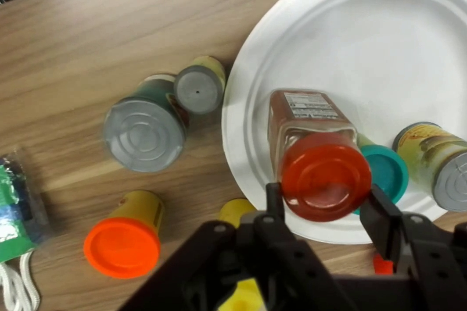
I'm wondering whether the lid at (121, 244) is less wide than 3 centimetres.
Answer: nope
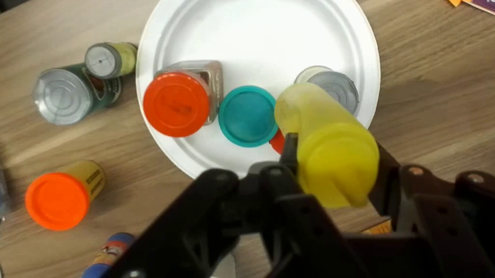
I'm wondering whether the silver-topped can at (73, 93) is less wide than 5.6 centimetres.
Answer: yep
